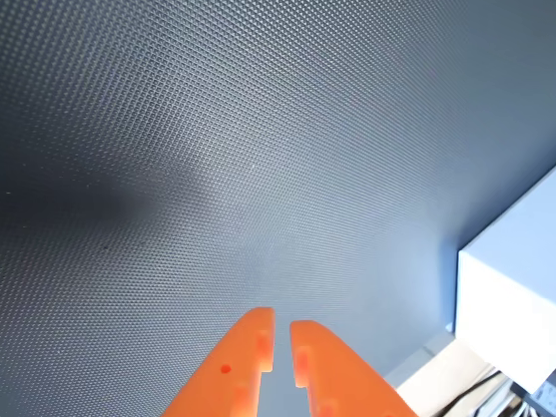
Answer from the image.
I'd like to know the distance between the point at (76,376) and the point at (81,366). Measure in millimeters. around 6 millimeters
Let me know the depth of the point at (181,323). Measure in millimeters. around 160 millimeters
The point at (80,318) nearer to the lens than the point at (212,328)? yes
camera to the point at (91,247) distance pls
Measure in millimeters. around 124 millimeters
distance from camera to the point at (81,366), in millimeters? around 143 millimeters
